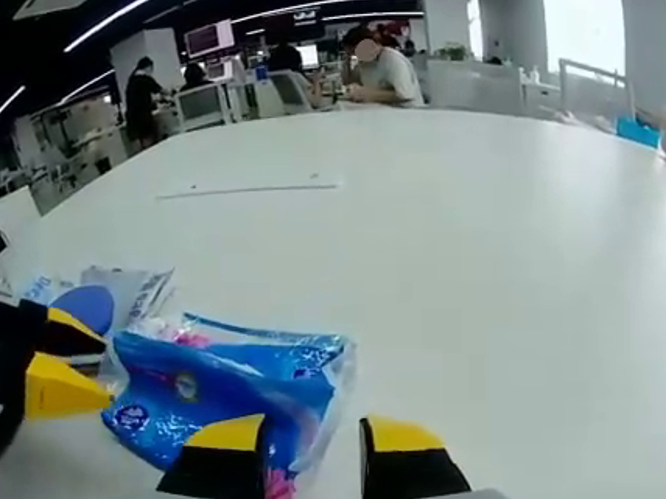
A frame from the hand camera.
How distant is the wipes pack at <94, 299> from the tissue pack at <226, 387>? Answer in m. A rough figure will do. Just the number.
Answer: 0.19
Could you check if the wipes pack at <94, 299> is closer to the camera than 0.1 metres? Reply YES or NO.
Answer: NO
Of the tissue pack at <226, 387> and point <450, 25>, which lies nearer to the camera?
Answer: tissue pack at <226, 387>
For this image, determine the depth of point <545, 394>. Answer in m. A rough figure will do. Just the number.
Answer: 0.14
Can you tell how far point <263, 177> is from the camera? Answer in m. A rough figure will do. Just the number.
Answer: 0.47
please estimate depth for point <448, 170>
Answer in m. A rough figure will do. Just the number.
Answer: 0.43
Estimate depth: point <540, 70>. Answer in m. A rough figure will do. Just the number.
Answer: 3.13
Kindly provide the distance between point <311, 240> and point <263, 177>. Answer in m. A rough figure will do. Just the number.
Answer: 0.21
